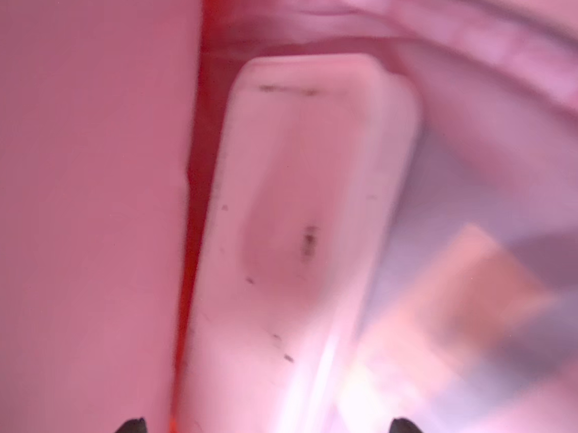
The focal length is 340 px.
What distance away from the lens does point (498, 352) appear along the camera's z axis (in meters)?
0.107

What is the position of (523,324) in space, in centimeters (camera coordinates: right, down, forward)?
(6.8, 3.0, 10.3)

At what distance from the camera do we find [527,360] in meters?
0.103

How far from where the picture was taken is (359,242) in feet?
0.393

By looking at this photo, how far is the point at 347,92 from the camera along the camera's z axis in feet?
0.360

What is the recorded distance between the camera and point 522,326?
0.104 meters

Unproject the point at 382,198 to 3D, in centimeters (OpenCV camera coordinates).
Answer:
(3.0, -0.5, 11.8)

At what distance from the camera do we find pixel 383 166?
0.112 m

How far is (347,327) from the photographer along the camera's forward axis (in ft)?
0.422

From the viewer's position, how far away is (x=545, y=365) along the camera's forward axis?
100 millimetres
